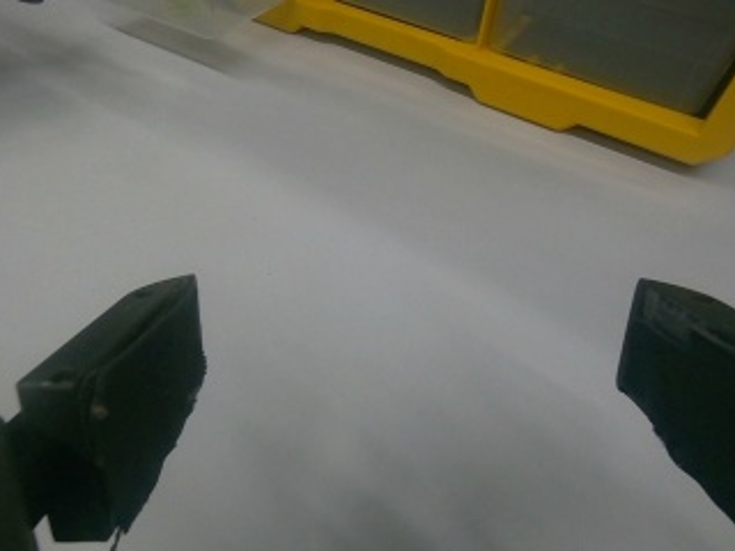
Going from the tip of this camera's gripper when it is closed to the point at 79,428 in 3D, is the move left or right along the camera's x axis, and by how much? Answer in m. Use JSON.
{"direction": "left", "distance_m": 0.043}

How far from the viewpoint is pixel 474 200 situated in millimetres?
234

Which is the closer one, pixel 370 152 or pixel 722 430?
pixel 722 430

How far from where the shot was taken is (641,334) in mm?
81

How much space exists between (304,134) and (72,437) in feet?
0.730

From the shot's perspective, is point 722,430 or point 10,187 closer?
point 722,430

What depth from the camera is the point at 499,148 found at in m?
0.263

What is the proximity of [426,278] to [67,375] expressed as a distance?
15.3 centimetres

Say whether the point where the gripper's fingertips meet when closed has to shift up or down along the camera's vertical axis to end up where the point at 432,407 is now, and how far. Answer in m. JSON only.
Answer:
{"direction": "down", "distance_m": 0.037}

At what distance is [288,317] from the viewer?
18.5cm

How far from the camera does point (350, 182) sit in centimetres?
23.8

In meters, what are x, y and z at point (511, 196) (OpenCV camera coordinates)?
(0.068, -0.038, 0.237)

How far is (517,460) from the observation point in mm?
154

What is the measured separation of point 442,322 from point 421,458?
5.2cm

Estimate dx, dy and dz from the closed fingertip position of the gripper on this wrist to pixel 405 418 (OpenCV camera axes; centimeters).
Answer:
(0.5, 4.0, 4.9)

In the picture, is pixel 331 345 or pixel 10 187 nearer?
pixel 331 345

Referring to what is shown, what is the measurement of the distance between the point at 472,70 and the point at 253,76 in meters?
0.129

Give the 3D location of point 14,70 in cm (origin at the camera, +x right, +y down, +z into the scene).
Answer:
(-21.0, -12.3, 29.2)

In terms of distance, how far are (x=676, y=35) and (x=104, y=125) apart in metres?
0.283

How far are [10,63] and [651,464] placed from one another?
0.385 metres

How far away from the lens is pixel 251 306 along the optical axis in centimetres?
18.8

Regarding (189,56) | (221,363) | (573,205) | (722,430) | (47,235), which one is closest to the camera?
(722,430)

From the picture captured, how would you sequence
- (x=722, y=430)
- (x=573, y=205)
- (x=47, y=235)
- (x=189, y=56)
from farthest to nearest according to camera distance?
1. (x=189, y=56)
2. (x=573, y=205)
3. (x=47, y=235)
4. (x=722, y=430)

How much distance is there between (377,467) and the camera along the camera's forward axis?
0.495 ft

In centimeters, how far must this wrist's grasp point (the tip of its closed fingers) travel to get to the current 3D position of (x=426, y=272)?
9.3

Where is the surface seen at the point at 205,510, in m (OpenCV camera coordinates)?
(-0.046, 0.067, 0.140)

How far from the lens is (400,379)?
0.560ft
